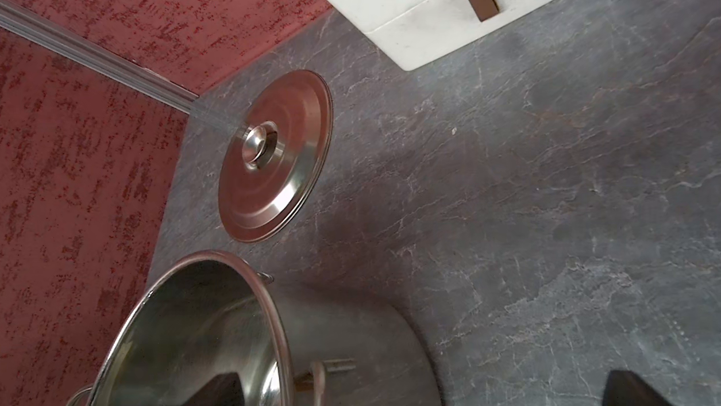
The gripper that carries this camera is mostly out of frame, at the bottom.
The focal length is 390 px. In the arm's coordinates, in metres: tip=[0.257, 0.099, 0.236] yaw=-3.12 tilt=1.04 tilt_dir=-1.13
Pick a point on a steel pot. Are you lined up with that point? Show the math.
Steel pot: at (207, 325)
Spot straight below the gripper: (612, 381)
Error right in the picture ≈ -0.323 m
Error up in the picture ≈ 0.041 m
Picture right, in the arm's axes = (cos(yaw), sin(yaw)) = (cos(-3.12), sin(-3.12)) = (-1.000, -0.022)
Picture up, in the arm's axes = (-sin(yaw), cos(yaw)) = (0.022, -1.000)
Move = error right * picture right + error up * picture up = -0.323 * (-1.000, -0.022) + 0.041 * (0.022, -1.000) = (0.324, -0.034) m
Target = tip + move = (0.257, 0.099) + (0.324, -0.034) = (0.581, 0.065) m
Distance to move = sqrt(0.324^2 + (-0.034)^2) = 0.326 m
Lined up (within 0.02 m)? 0.326 >= 0.02, so no
